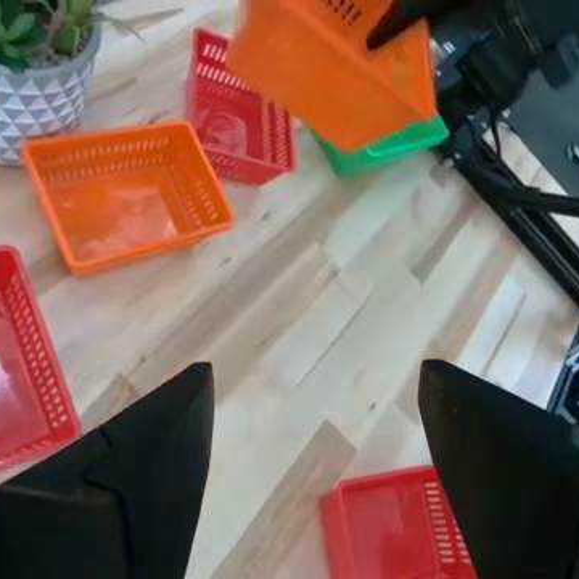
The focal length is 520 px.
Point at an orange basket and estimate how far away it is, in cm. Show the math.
Position in the image: (132, 201)
Edges: (45, 210), (210, 166)
Apparent span = √((210 - 45)² + (210 - 166)²) = 171 px
Real span ≈ 15.5 cm
Depth = focal length × real span / apparent span = 520 × 15.5 / 171 = 47.1 cm
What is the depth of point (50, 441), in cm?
38.7
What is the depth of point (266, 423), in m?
0.493
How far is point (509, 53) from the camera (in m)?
0.691
